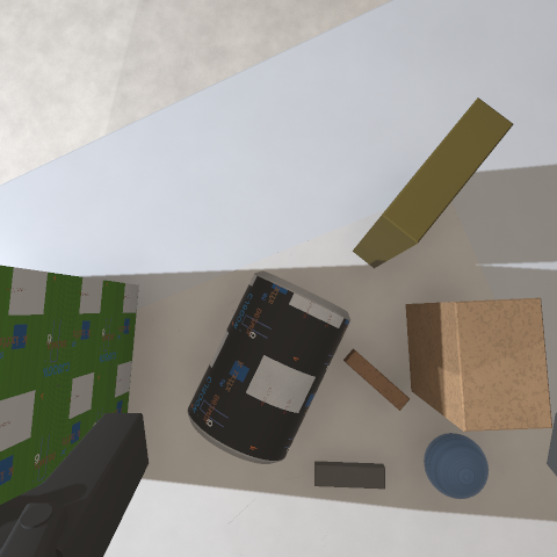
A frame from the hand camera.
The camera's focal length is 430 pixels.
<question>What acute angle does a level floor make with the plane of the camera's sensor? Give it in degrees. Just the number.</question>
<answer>5</answer>
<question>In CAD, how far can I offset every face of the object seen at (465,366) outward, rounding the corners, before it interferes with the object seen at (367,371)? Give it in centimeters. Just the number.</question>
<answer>0.5</answer>
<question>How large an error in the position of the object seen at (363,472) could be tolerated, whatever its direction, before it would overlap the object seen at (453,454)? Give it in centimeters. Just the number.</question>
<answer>2.8</answer>
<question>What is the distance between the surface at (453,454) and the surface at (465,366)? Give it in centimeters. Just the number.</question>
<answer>10.1</answer>
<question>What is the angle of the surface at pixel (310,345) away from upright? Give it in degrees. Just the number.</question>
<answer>61</answer>
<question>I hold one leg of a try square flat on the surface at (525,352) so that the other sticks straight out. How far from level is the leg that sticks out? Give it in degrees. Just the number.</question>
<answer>90</answer>
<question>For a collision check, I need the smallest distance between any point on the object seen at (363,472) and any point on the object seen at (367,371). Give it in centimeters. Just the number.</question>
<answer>4.4</answer>
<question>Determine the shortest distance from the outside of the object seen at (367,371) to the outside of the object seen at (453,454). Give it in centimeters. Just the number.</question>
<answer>3.1</answer>
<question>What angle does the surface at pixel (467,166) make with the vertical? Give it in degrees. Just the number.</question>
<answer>90</answer>
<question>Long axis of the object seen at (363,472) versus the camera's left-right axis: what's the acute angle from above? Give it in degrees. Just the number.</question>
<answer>2</answer>
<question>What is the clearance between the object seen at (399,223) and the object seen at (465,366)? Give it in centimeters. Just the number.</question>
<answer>3.6</answer>
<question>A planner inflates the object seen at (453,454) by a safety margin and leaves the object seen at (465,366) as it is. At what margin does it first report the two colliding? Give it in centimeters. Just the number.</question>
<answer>2.7</answer>
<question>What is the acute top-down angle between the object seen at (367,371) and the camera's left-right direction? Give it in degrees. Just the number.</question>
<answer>42</answer>
